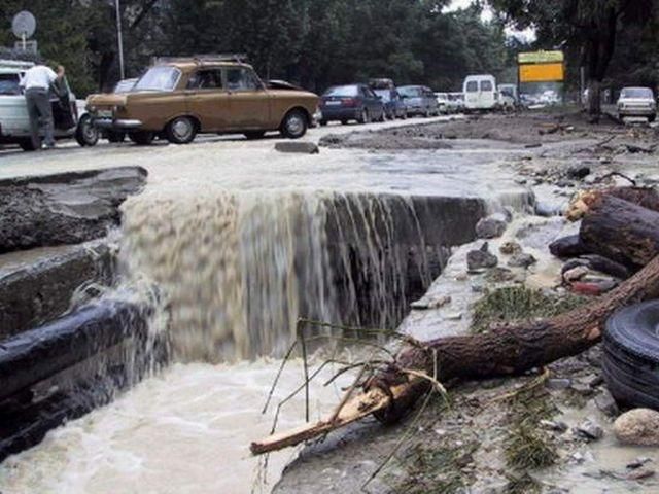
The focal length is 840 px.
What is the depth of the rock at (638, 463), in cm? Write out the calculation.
Edges: (627, 469), (649, 457)
Actual size ≈ 9.1 cm
Size in pixels = sqrt((649 - 627)^2 + (469 - 457)^2) = 25 px
Distance from the camera = focal length * actual size / size in pixels = 840 * 9.1 / 25 = 305.8 cm
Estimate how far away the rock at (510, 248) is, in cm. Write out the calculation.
Edges: (498, 248), (522, 248)
Actual size ≈ 17.9 cm
Size in pixels = 522 - 498 = 24 px
Distance from the camera = focal length * actual size / size in pixels = 840 * 17.9 / 24 = 626.5 cm
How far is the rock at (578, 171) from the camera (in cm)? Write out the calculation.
Edges: (566, 173), (590, 170)
Actual size ≈ 28.3 cm
Size in pixels = sqrt((590 - 566)^2 + (173 - 170)^2) = 24 px
Distance from the camera = focal length * actual size / size in pixels = 840 * 28.3 / 24 = 990.5 cm
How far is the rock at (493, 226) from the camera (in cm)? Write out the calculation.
Edges: (475, 226), (506, 226)
Actual size ≈ 27.2 cm
Size in pixels = 506 - 475 = 31 px
Distance from the camera = focal length * actual size / size in pixels = 840 * 27.2 / 31 = 737.0 cm
